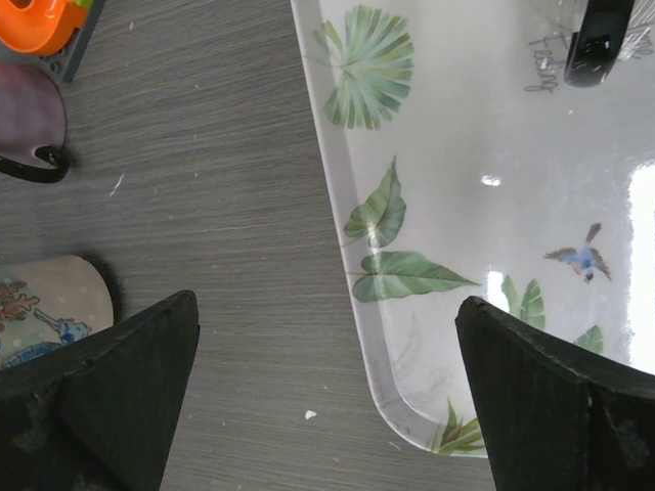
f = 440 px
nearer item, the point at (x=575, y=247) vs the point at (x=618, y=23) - the point at (x=618, y=23)
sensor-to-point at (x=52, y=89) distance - 0.37 metres
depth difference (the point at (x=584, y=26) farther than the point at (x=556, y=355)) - 0.06 metres
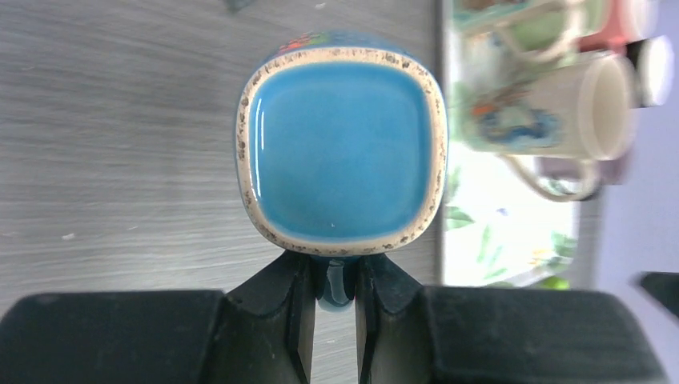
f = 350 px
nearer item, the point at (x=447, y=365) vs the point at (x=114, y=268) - the point at (x=447, y=365)
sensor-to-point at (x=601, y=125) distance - 0.34 metres
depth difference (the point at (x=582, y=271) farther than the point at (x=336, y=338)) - 0.28 metres
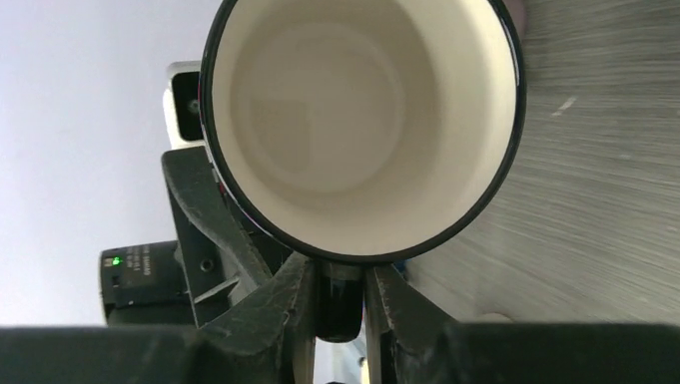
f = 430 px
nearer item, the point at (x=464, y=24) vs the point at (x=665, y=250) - the point at (x=464, y=24)
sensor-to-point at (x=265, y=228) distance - 0.12 metres
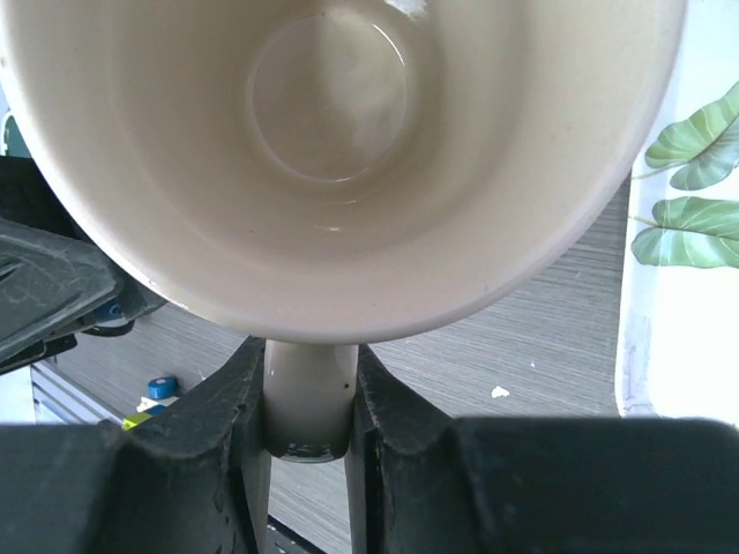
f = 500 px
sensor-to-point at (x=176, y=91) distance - 0.11 metres
